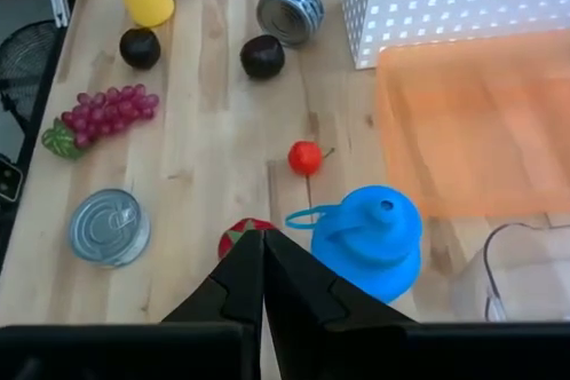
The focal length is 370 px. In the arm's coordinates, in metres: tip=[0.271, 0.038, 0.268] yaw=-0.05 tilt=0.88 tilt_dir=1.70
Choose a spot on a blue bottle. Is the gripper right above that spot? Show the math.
Blue bottle: pixel (367, 229)
Where the gripper would land: (304, 346)
Offset right in the image ≈ 0.045 m
Offset up in the image ≈ 0.042 m
Image right, in the arm's axes = (cos(yaw), sin(yaw)) = (cos(-0.05), sin(-0.05)) = (0.999, -0.050)
Image up, in the arm's axes = (-sin(yaw), cos(yaw)) = (0.050, 0.999)
Move = offset right * image right + offset up * image up = 0.045 * (0.999, -0.050) + 0.042 * (0.050, 0.999) = (0.047, 0.040) m
Target = tip + move = (0.271, 0.038) + (0.047, 0.040) = (0.318, 0.078) m
Distance to move = sqrt(0.047^2 + 0.040^2) = 0.062 m
Lined up (within 0.02 m)? 0.062 >= 0.02, so no
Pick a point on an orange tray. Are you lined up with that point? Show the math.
Orange tray: pixel (490, 113)
Where the gripper would land: (304, 346)
Offset right in the image ≈ 0.234 m
Offset up in the image ≈ 0.246 m
Image right, in the arm's axes = (cos(yaw), sin(yaw)) = (cos(-0.05), sin(-0.05)) = (0.999, -0.050)
Image up, in the arm's axes = (-sin(yaw), cos(yaw)) = (0.050, 0.999)
Move = offset right * image right + offset up * image up = 0.234 * (0.999, -0.050) + 0.246 * (0.050, 0.999) = (0.246, 0.234) m
Target = tip + move = (0.271, 0.038) + (0.246, 0.234) = (0.517, 0.272) m
Distance to move = sqrt(0.246^2 + 0.234^2) = 0.340 m
Lined up (within 0.02 m)? 0.340 >= 0.02, so no
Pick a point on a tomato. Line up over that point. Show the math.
Tomato: pixel (305, 155)
Where the gripper would land: (304, 346)
Offset right in the image ≈ 0.018 m
Offset up in the image ≈ 0.188 m
Image right, in the arm's axes = (cos(yaw), sin(yaw)) = (cos(-0.05), sin(-0.05)) = (0.999, -0.050)
Image up, in the arm's axes = (-sin(yaw), cos(yaw)) = (0.050, 0.999)
Move = offset right * image right + offset up * image up = 0.018 * (0.999, -0.050) + 0.188 * (0.050, 0.999) = (0.027, 0.187) m
Target = tip + move = (0.271, 0.038) + (0.027, 0.187) = (0.298, 0.225) m
Distance to move = sqrt(0.027^2 + 0.187^2) = 0.189 m
Lined up already (within 0.02 m)? 0.189 >= 0.02, so no
